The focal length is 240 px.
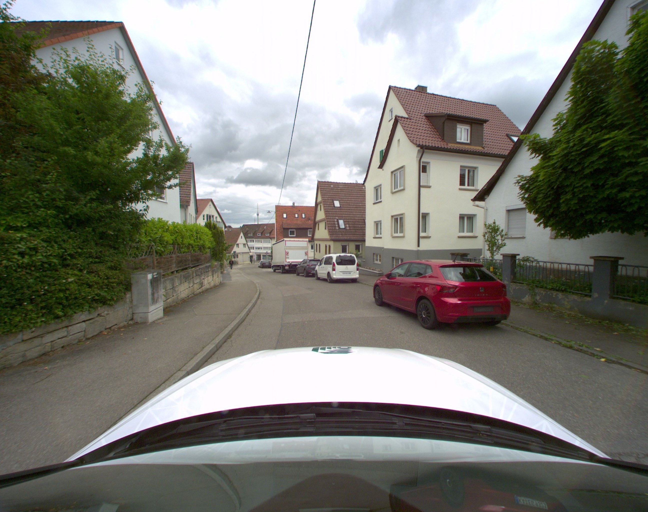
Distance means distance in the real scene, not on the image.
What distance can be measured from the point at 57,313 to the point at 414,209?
45.8ft

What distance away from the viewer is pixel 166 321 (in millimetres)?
5477

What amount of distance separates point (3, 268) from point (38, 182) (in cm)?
132

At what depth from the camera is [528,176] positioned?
5805 mm

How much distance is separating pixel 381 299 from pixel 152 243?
658cm

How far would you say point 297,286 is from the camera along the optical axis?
13297 mm

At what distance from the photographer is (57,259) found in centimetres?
358

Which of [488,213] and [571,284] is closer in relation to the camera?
[571,284]

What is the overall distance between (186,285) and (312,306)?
4522mm

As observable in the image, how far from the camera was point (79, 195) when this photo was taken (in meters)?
3.97

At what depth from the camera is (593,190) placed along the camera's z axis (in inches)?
173

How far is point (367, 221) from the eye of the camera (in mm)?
21874

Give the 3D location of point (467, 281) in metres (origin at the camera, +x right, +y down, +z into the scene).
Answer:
(2.72, 0.52, 4.74)

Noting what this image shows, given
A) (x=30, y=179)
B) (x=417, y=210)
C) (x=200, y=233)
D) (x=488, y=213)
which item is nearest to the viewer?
(x=30, y=179)

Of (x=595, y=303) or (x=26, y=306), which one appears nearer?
(x=26, y=306)

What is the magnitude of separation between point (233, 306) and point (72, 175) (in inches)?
187

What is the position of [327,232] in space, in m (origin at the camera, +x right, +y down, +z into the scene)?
(-0.11, -2.45, 26.98)

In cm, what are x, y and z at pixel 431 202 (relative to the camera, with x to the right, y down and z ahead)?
(592, -298, 1397)

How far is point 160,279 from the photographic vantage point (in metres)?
5.64

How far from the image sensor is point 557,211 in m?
5.08

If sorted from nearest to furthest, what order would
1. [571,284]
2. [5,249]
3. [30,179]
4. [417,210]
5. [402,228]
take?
1. [5,249]
2. [30,179]
3. [571,284]
4. [417,210]
5. [402,228]

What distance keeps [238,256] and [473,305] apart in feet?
239

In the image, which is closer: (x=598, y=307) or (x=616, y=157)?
(x=616, y=157)
